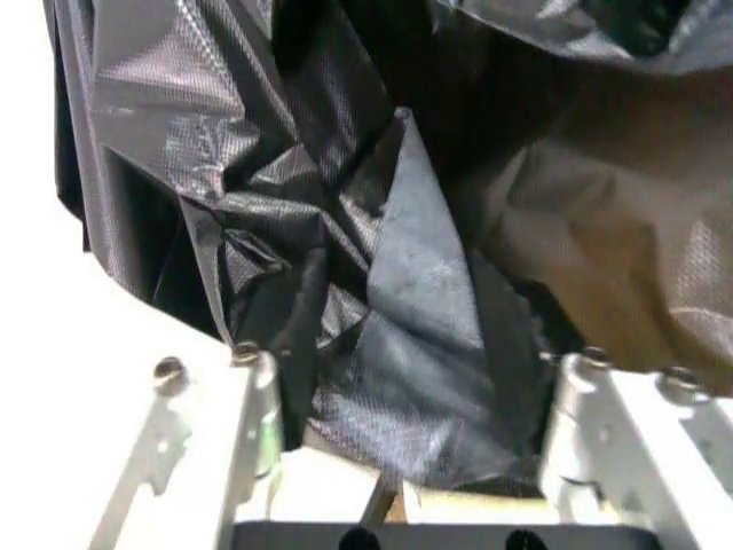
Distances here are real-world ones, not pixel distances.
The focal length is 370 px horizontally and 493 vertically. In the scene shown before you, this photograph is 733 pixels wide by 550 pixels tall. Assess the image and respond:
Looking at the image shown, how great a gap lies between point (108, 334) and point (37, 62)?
0.346 ft

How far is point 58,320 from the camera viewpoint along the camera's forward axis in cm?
18.8

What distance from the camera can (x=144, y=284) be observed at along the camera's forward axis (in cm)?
15.6

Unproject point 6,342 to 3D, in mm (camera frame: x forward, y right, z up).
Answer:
(174, -174, -23)

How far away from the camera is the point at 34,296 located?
0.178m

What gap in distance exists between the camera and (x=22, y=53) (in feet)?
0.513

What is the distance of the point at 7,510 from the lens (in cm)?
19.1

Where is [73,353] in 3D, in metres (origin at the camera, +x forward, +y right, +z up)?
(0.196, -0.158, -0.030)

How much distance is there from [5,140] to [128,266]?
6.8cm

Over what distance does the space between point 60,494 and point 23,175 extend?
13.5cm

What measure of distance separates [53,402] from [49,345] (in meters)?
0.025

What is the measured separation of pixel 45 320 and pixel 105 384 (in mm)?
42

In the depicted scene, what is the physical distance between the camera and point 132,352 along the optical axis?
0.218 metres

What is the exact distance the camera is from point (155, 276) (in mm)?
154

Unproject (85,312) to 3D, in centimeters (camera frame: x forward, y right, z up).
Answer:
(19.5, -15.2, -1.4)

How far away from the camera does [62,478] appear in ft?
0.675

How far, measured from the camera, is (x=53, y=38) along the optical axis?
6.02 inches
